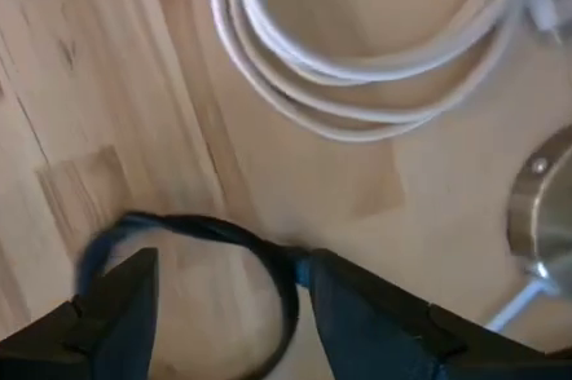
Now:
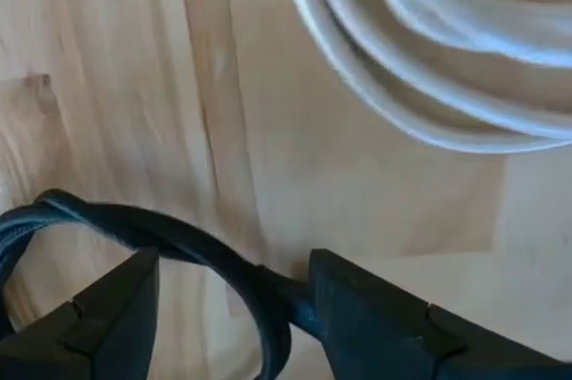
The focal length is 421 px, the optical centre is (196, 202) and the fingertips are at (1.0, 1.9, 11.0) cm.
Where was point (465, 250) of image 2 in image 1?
[389, 207]
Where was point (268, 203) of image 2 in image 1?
[259, 198]
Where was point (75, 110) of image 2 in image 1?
[131, 165]
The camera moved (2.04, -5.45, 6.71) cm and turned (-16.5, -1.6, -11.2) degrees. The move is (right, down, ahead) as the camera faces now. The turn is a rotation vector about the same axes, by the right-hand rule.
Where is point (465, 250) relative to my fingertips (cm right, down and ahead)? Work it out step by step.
In image 1: (389, 207)
Lens distortion: small
Without the rotation = (389, 207) rotated by (16.5, 1.6, 11.2) degrees = (416, 124)
Disparity in y = 124 - 250 = -126 px
Pixels from centre = 124 - 202 = -78 px
Depth = (focal length * move down - pixels from centre * move ahead) / disparity = (421 * (-5.45) - (-78) * 6.71) / (-126) = (-2294.45 - (-523.38)) / (-126) = -1771.07 / (-126) = 14.1 cm
Right of the camera ≈ 9.2 cm
Down from the camera ≈ 1.6 cm
From the fingertips = (right, down, depth) - fingertips = (9.2, 1.6, 14.1) - (1.0, 1.9, 11.0) = (8.2, -0.3, 3.1) cm
Would the fingertips close on that exact spot? no
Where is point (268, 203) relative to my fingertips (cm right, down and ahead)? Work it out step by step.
In image 1: (259, 198)
Lens distortion: small
Without the rotation = (259, 198) rotated by (16.5, 1.6, 11.2) degrees = (286, 88)
Disparity in y = 88 - 203 = -115 px
Pixels from centre = 88 - 202 = -114 px
Depth = (focal length * move down - pixels from centre * move ahead) / disparity = (421 * (-5.45) - (-114) * 6.71) / (-115) = (-2294.45 - (-764.94)) / (-115) = -1529.51 / (-115) = 13.3 cm
Right of the camera = (x - centre x) * depth / focal length = (268 - 196) * 13.3 / 421 = 2.3 cm
Down from the camera = (y - centre y) * depth / focal length = (203 - 202) * 13.3 / 421 = 0.0 cm
From the fingertips = (right, down, depth) - fingertips = (2.3, 0.0, 13.3) - (1.0, 1.9, 11.0) = (1.3, -1.9, 2.3) cm
Would the fingertips close on that exact spot? no
